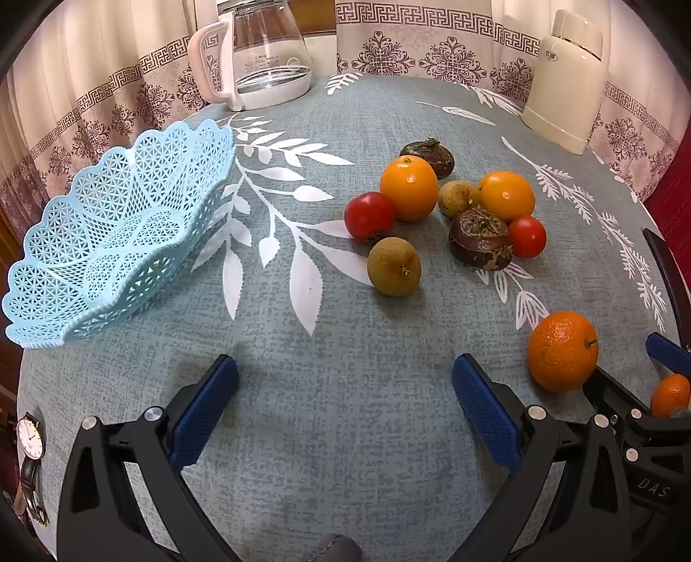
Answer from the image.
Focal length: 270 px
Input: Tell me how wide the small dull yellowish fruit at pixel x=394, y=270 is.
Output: 25 millimetres
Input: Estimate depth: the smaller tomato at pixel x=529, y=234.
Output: 127 millimetres
